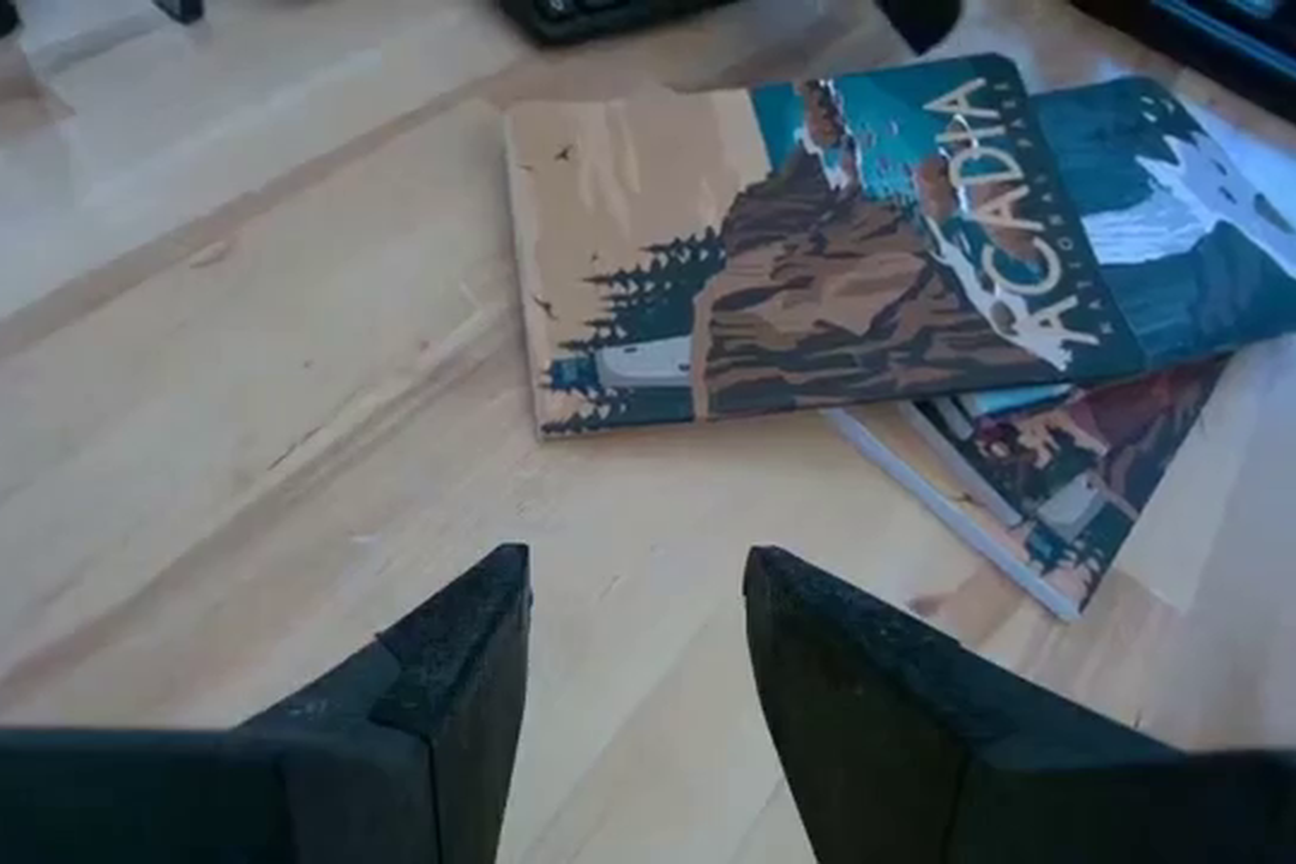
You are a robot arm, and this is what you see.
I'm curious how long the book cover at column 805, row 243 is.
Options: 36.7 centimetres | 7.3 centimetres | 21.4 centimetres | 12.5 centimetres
21.4 centimetres
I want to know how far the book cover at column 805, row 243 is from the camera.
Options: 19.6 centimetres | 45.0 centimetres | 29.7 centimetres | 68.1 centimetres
29.7 centimetres
